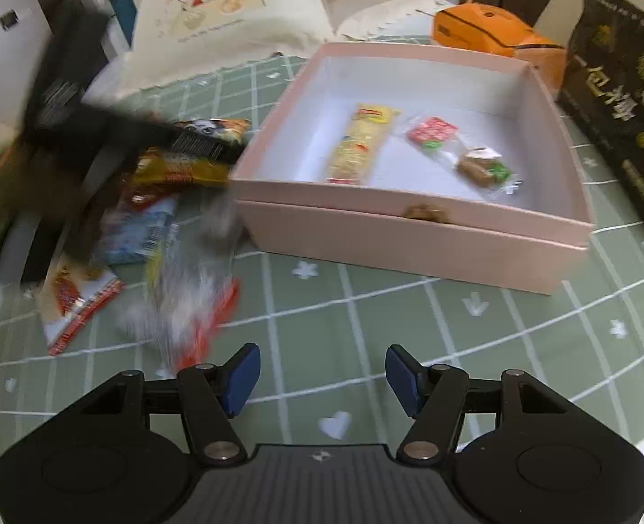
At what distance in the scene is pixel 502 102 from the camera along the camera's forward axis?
26.3 centimetres

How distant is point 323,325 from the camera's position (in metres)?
0.194

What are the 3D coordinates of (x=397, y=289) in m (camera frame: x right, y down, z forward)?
(0.045, 0.016, 0.199)

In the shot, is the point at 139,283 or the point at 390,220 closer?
the point at 390,220

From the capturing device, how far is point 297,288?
21.0 centimetres

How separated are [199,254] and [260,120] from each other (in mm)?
167

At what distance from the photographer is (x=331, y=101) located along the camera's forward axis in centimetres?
31.0

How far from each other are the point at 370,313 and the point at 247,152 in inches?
4.61

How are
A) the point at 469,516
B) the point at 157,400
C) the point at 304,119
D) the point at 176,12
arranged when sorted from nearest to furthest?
1. the point at 469,516
2. the point at 157,400
3. the point at 304,119
4. the point at 176,12

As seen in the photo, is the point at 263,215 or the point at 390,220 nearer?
the point at 390,220

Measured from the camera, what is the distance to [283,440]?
15.9 centimetres

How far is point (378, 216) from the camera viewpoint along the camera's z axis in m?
0.168

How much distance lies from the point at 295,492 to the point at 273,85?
41.3 cm

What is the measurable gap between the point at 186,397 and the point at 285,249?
0.152 meters

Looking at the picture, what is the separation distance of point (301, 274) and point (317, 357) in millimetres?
56

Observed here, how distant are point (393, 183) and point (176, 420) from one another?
0.219 meters

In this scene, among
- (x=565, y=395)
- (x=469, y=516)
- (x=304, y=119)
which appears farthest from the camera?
(x=304, y=119)

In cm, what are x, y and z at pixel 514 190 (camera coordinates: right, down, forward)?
(14.7, -5.5, 22.5)

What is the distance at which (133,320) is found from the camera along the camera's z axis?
0.704 feet

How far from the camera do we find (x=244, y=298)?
8.33 inches

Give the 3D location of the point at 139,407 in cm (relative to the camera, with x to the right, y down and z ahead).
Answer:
(-4.3, 3.4, 6.5)

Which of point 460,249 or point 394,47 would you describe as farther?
point 394,47

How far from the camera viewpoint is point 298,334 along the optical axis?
0.633 ft
